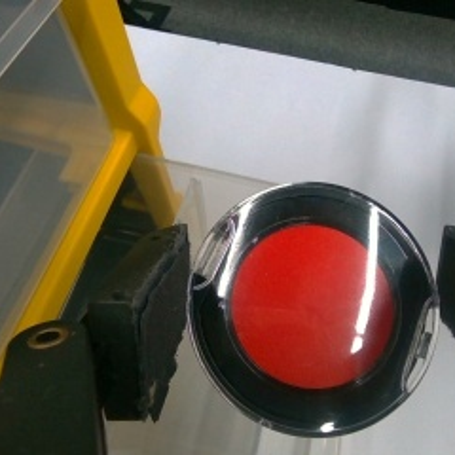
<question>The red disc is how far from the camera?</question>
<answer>3.3 inches</answer>
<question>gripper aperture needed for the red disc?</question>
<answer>1.3 inches</answer>
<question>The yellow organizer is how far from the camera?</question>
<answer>4.5 inches</answer>
